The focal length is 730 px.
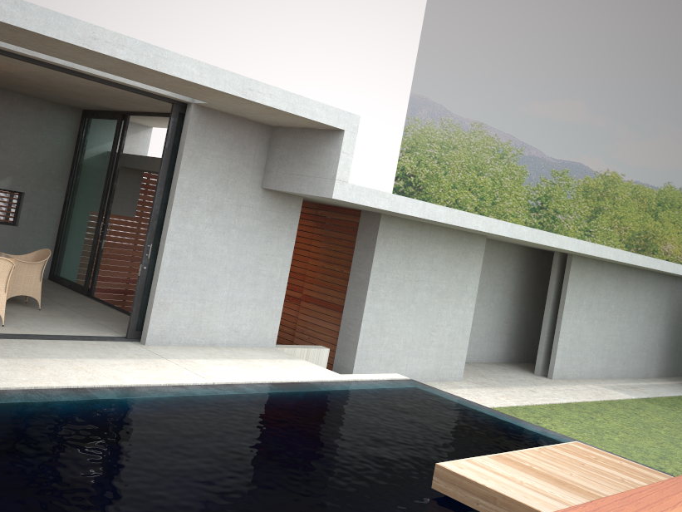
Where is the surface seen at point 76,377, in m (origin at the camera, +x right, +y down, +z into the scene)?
(-2.71, 1.24, 7.59)

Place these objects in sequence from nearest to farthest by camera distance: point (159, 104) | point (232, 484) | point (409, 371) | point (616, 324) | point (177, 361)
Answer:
point (232, 484) < point (177, 361) < point (159, 104) < point (409, 371) < point (616, 324)

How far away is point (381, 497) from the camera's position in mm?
6022

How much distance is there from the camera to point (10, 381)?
23.0 ft

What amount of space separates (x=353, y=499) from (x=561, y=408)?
31.7 ft

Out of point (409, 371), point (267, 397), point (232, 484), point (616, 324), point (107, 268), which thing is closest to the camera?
point (232, 484)

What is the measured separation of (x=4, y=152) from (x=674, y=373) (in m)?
20.1

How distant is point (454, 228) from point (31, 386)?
9.04 metres

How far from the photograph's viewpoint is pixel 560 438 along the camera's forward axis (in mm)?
9235

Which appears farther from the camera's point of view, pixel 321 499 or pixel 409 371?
pixel 409 371

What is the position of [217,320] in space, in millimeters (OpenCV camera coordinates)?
(-1762, 906, 10526)

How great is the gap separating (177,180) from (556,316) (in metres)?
11.7

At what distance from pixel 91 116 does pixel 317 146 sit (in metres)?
5.49

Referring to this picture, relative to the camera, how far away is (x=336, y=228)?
13732 millimetres

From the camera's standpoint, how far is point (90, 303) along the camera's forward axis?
1192 centimetres

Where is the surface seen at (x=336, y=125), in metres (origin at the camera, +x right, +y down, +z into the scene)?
(-0.05, -1.70, 9.50)

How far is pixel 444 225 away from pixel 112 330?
6.01 m

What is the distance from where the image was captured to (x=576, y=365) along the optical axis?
1868 cm

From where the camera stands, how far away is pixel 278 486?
579cm

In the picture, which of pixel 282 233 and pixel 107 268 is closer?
pixel 282 233

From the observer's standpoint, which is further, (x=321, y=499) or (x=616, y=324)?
(x=616, y=324)

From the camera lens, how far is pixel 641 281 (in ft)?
68.2

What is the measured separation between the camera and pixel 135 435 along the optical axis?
20.5ft
